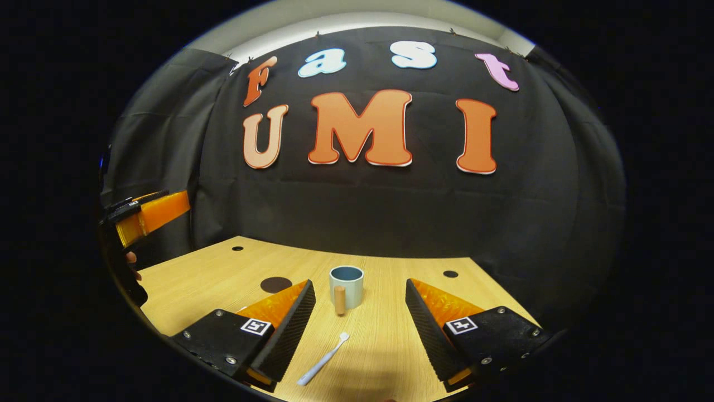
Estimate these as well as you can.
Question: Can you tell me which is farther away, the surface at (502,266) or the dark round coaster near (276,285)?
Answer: My answer is the surface at (502,266).

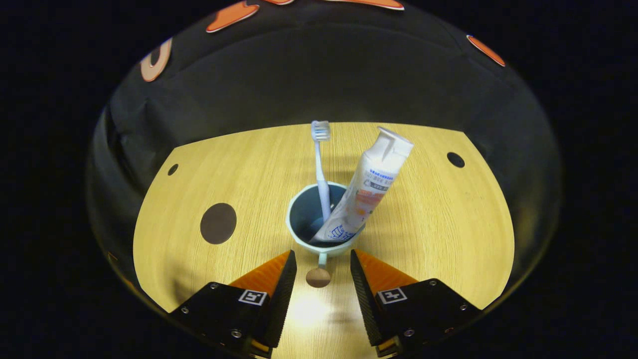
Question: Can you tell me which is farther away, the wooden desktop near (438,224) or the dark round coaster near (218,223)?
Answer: My answer is the dark round coaster.

